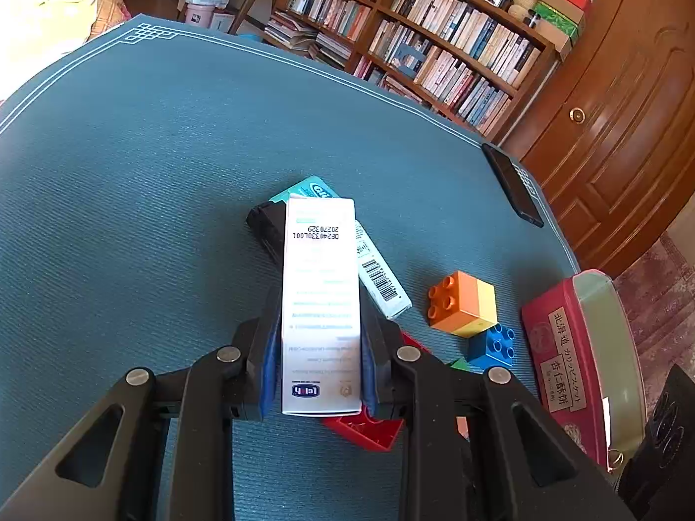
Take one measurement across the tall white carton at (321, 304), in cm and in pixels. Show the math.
True span ~ 2.5 cm
Edge pixels: (281, 306), (360, 304)
Span in pixels = sqrt((360 - 281)**2 + (306 - 304)**2) = 79 px
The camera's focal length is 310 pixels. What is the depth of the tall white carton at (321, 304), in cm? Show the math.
Distance = focal length * true span / span in pixels = 310 * 2.5 / 79 = 9.8 cm
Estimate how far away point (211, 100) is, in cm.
25.8
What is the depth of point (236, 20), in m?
1.61
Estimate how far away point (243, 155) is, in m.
0.23
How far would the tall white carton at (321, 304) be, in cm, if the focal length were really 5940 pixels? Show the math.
Distance = focal length * true span / span in pixels = 5940 * 2.5 / 79 = 188.0 cm
